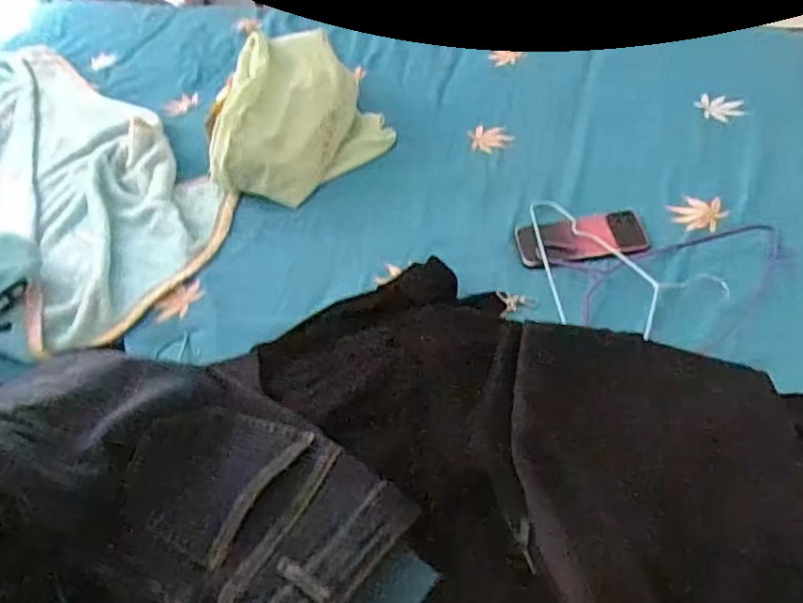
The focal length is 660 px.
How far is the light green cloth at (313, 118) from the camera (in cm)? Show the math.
Edges: (208, 135), (396, 135)
True size parallel to the image plane ~ 28.5 cm
Size in pixels = 396 - 208 = 188 px
Distance = focal length * true size / size in pixels = 660 * 28.5 / 188 = 100.1 cm
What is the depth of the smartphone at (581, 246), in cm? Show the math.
Edges: (516, 248), (644, 228)
True size parallel to the image plane ~ 16.5 cm
Size in pixels = sqrt((644 - 516)**2 + (248 - 228)**2) = 130 px
Distance = focal length * true size / size in pixels = 660 * 16.5 / 130 = 83.8 cm
